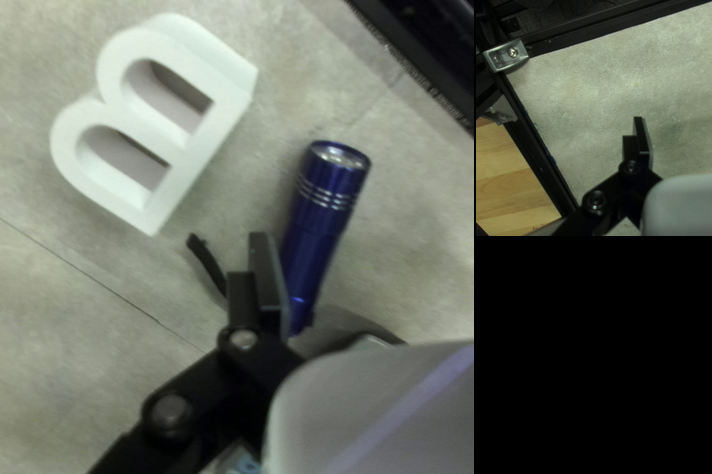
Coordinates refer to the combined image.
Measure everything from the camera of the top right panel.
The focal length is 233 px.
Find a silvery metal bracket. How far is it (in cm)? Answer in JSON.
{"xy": [505, 54], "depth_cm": 21.3}
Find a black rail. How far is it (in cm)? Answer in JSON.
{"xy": [619, 22], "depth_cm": 20.9}
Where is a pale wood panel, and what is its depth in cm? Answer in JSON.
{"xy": [501, 175], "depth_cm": 29.9}
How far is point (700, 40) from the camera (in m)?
0.22
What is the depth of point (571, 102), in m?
0.25
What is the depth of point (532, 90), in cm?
23.9
